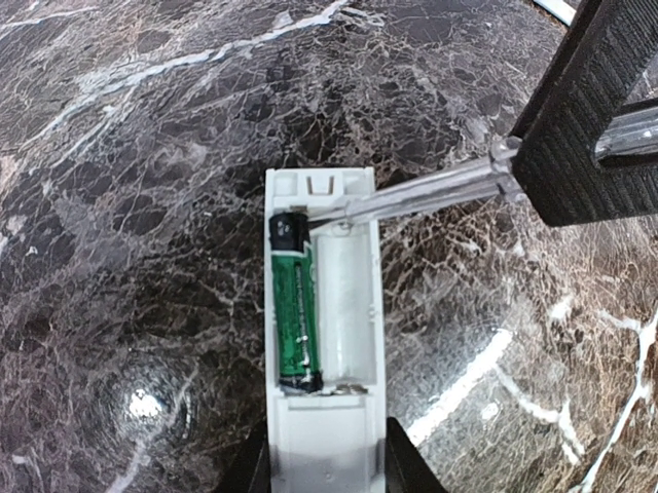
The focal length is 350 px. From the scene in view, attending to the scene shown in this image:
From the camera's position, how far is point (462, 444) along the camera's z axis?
0.100 meters

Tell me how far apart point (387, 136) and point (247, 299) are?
76mm

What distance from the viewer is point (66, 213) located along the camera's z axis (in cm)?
10.6

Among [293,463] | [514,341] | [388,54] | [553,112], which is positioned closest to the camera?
[553,112]

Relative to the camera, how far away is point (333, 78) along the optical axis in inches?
5.03

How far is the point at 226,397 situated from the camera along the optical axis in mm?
98

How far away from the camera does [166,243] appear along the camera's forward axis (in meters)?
0.107

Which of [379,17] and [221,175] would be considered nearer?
[221,175]

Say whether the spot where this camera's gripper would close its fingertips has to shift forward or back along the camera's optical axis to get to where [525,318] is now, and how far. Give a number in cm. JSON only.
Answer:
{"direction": "forward", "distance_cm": 2.0}

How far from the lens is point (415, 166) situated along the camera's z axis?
4.79 inches

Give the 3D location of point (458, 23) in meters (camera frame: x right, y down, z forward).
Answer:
(0.070, -0.115, 0.145)

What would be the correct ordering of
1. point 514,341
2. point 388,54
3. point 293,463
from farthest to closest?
point 388,54
point 514,341
point 293,463

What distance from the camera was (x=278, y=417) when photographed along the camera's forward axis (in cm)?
7.7

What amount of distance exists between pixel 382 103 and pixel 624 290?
0.138 m

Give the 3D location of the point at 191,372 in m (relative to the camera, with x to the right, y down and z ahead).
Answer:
(-0.039, 0.038, 0.099)

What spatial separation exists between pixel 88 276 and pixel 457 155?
0.140 metres

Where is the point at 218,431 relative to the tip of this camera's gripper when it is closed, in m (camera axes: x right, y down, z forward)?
(-0.034, 0.002, 0.003)

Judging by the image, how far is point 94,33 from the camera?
0.413ft

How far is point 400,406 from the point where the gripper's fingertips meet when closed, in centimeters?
2.5

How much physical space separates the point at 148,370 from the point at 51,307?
4.4 cm

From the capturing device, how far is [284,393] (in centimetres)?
7.9

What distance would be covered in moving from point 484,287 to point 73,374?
14.5cm

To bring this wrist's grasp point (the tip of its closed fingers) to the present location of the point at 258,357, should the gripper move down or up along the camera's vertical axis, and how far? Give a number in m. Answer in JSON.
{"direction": "up", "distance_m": 0.021}

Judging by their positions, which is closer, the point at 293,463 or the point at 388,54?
the point at 293,463

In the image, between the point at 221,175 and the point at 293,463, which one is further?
the point at 221,175

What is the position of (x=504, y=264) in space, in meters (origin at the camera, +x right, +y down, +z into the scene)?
(0.067, 0.006, 0.116)
